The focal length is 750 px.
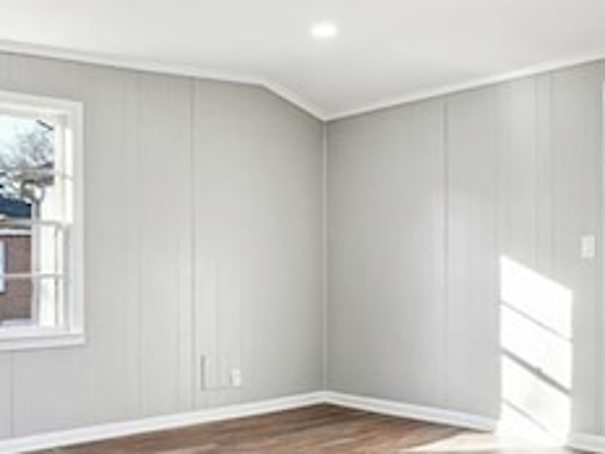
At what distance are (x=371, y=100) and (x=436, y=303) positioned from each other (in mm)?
1664

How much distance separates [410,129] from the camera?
5.67m

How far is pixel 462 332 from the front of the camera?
527cm

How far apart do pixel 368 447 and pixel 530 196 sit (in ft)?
6.36

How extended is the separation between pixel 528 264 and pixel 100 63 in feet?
10.3

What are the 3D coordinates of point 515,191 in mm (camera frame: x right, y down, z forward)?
(1442, -229, 4975)

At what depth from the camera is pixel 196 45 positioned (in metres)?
4.84

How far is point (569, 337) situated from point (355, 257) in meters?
1.95

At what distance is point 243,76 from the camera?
5.65 m

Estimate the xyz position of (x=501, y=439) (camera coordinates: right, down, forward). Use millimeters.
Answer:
(1318, 1397, 4777)

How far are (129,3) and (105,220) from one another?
1.59 m

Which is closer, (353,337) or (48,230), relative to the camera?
(48,230)

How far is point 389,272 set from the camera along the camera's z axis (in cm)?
579

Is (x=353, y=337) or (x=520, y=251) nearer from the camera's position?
(x=520, y=251)

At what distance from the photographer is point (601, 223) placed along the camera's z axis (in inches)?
177

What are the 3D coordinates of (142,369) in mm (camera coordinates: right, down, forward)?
(-1090, 990, 5200)

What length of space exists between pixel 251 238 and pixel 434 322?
1530 millimetres

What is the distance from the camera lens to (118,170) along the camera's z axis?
5.17 metres

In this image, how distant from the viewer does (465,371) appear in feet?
17.2

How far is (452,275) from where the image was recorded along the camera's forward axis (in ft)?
17.6
